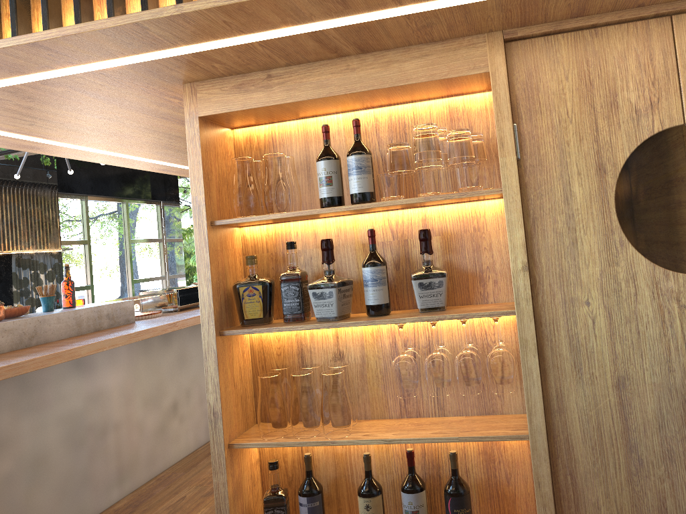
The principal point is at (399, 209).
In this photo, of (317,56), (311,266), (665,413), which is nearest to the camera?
(665,413)

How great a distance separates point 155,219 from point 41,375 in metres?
8.37

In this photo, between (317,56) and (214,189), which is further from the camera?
(214,189)

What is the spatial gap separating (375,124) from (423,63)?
0.35 meters

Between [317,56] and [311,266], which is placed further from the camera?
[311,266]

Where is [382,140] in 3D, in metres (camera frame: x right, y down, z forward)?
(-0.06, -0.25, 2.16)

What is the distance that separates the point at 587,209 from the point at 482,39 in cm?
62

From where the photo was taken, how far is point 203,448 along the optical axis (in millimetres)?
4492

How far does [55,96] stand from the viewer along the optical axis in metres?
2.07

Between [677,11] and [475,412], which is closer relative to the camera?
[677,11]

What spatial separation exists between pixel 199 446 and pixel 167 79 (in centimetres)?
346

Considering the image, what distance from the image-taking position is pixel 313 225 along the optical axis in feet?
7.24

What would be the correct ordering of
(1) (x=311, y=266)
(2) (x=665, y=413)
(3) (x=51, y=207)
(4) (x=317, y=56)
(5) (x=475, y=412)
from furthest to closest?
(3) (x=51, y=207)
(1) (x=311, y=266)
(5) (x=475, y=412)
(4) (x=317, y=56)
(2) (x=665, y=413)

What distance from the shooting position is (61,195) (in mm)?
8829

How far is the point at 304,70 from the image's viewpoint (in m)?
1.98

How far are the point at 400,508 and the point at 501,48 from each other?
1609 mm

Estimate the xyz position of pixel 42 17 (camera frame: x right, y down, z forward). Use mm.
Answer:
(-969, -522, 1611)

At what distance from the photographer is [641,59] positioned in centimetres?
178

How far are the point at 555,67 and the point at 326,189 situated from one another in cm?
84

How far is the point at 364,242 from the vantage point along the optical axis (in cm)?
216

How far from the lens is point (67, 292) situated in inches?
145

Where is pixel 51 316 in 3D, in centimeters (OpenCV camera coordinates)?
(-192, 59, 328)

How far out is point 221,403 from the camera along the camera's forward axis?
2.01 meters
